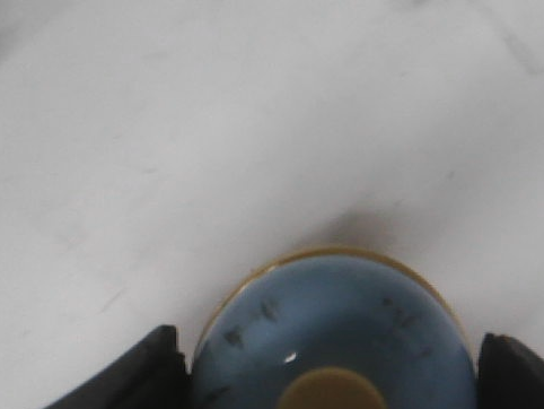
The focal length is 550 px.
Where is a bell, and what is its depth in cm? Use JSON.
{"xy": [333, 394], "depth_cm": 9.4}
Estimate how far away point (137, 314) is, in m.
0.170
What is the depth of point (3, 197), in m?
0.171
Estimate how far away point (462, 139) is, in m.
0.176
